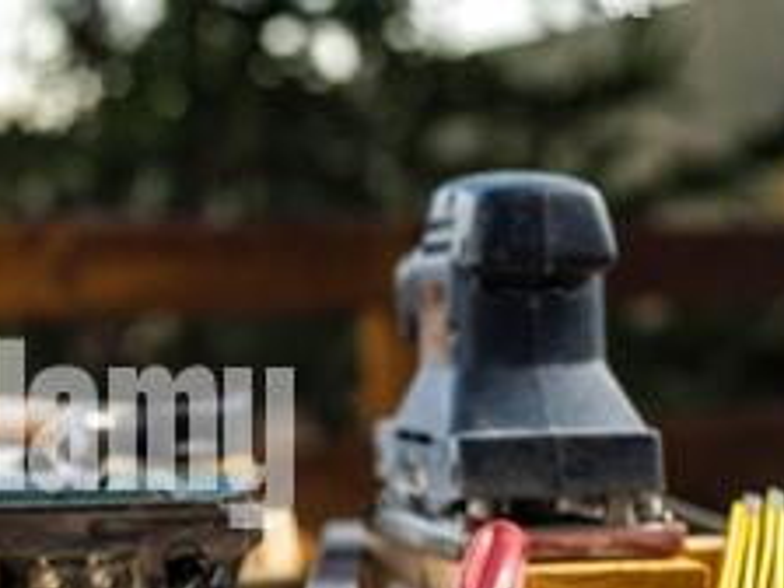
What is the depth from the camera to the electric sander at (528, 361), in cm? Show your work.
Edges: (537, 171), (537, 554)
Actual size across the view ≈ 25.8 cm
Apparent size = 554 − 171 = 383 px
Focal length ≈ 2130 px
Distance from the camera = focal length × actual size ÷ apparent size = 2130 × 25.8 ÷ 383 = 143.5 cm
